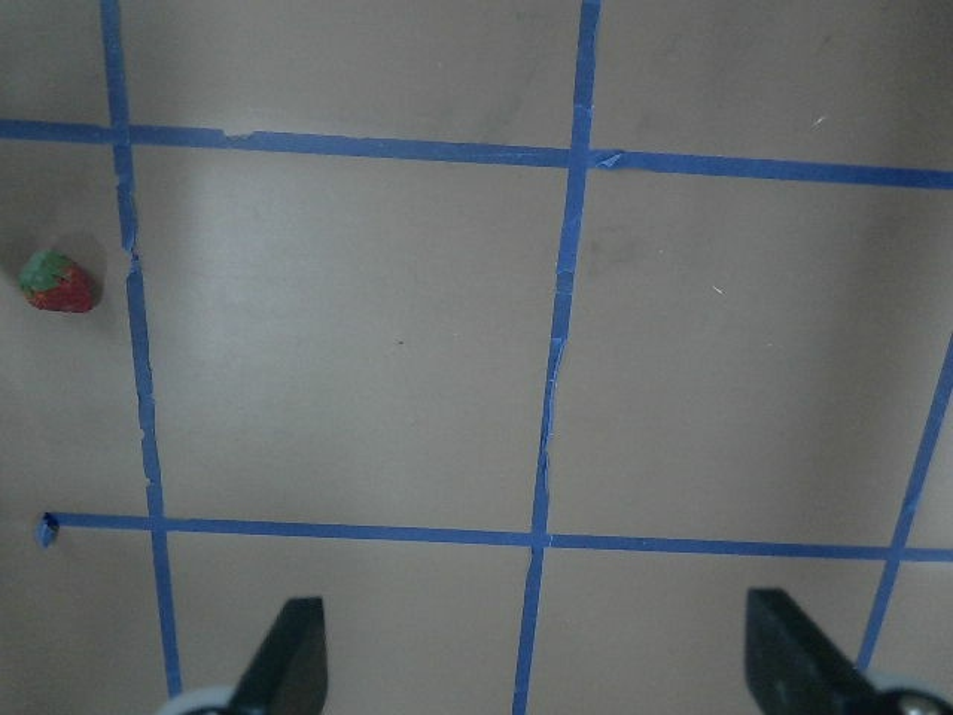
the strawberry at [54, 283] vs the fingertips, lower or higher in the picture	higher
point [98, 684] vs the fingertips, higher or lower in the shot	lower
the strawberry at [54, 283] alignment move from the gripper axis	24 centimeters to the left, 8 centimeters up
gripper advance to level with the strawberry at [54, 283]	21 centimeters
